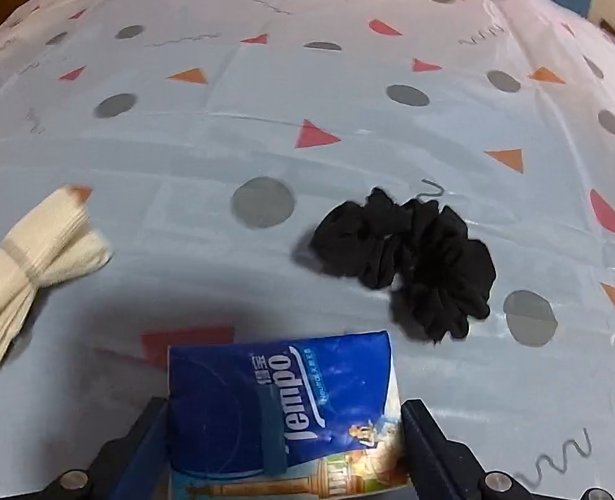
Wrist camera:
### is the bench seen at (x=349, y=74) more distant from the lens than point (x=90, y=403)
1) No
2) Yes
2

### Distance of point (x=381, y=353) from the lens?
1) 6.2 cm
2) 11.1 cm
2

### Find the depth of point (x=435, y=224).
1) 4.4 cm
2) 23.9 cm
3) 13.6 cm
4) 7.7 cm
3

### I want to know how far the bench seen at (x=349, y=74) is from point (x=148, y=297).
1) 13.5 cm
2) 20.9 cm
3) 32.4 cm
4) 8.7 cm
2

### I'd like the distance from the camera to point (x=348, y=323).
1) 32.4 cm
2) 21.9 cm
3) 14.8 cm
3

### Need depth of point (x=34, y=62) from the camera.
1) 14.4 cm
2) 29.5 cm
2

